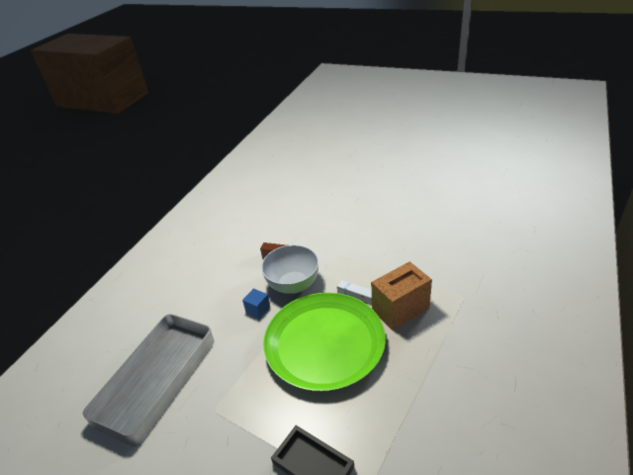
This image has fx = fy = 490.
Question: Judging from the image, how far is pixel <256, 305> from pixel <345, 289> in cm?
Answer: Roughly 13.4 centimetres.

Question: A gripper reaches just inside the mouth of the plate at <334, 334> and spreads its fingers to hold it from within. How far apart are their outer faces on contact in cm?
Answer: Roughly 16.2 centimetres.

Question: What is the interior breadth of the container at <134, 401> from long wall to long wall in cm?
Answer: Roughly 7.7 centimetres.

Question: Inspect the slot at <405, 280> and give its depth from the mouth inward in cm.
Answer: Roughly 0.6 centimetres.

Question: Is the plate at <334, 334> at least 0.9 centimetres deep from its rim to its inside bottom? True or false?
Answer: True.

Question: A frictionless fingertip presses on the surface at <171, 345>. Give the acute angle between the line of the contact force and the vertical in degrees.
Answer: Roughly 0°.

